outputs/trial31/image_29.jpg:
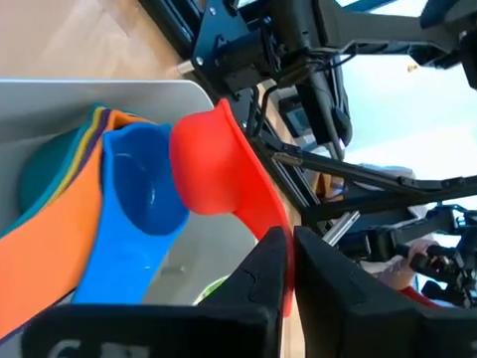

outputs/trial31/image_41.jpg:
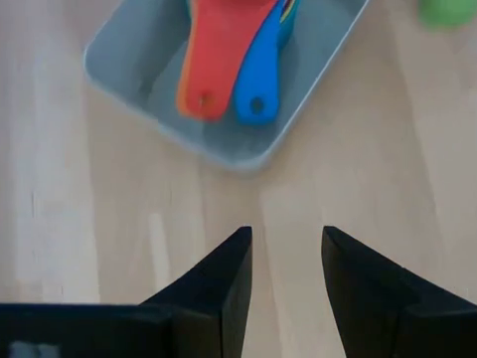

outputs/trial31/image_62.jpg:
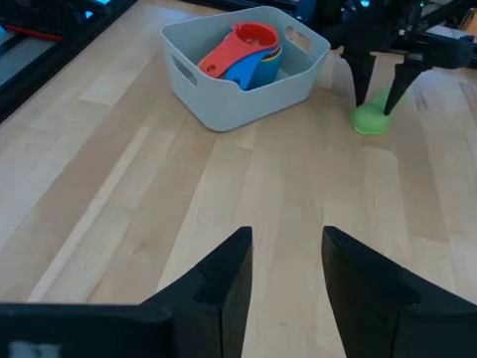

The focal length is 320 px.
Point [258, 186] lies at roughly 36 centimetres from the camera.
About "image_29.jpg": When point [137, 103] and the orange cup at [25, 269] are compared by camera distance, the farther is point [137, 103].
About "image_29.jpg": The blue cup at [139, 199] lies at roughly 19 centimetres from the camera.
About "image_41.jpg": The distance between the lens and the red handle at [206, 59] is 22 centimetres.
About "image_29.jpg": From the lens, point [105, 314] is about 4 centimetres away.
